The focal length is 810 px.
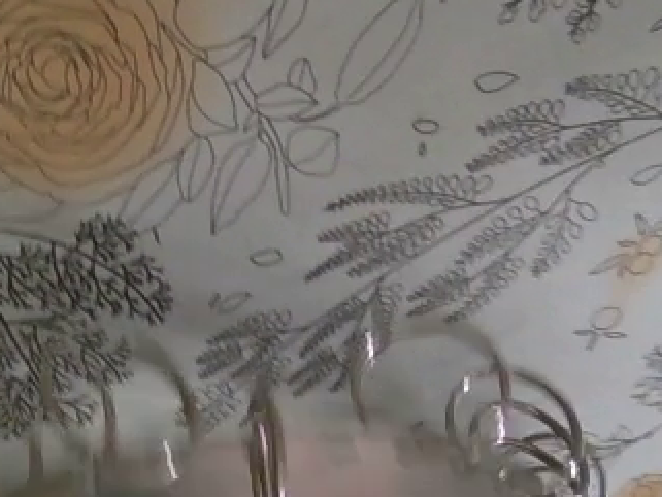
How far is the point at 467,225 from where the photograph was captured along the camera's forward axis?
0.146 meters

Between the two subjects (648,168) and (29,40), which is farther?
(648,168)

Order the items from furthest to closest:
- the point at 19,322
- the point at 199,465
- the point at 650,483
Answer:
the point at 650,483
the point at 199,465
the point at 19,322

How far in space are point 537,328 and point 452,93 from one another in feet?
0.175

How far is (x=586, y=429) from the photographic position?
17.7cm

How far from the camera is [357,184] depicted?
0.137 metres

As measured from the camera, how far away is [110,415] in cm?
14.7

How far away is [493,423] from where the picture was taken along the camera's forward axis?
0.170 metres

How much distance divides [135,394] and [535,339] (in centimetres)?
7.9

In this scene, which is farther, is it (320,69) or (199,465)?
(199,465)

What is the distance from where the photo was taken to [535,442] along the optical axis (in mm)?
175

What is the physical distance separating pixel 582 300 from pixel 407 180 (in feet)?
0.154

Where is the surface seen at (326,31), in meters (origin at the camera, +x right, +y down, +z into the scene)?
(-0.001, -0.033, 0.124)

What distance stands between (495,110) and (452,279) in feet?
0.105

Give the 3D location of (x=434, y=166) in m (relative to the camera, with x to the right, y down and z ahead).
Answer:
(0.017, -0.014, 0.139)

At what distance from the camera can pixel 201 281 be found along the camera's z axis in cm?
13.8

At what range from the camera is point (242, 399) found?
0.500 feet

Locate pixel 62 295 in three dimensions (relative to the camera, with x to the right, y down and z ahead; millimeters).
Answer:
(-46, 8, 133)

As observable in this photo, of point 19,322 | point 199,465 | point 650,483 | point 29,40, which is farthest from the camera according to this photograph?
point 650,483

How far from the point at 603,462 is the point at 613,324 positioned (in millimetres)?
38

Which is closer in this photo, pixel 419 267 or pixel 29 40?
pixel 29 40

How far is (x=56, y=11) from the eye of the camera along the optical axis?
0.113m
